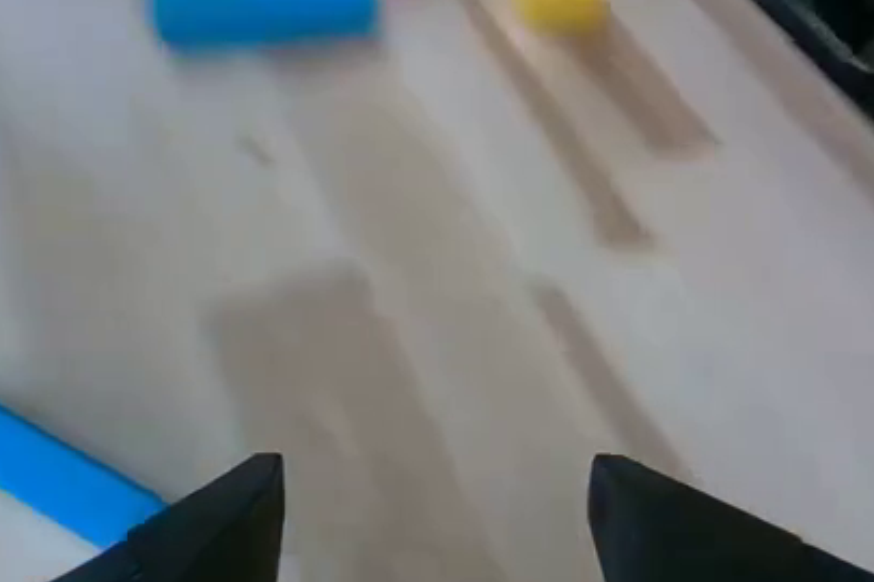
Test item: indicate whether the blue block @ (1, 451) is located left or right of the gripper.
left
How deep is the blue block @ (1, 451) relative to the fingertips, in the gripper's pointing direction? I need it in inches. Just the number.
1.4
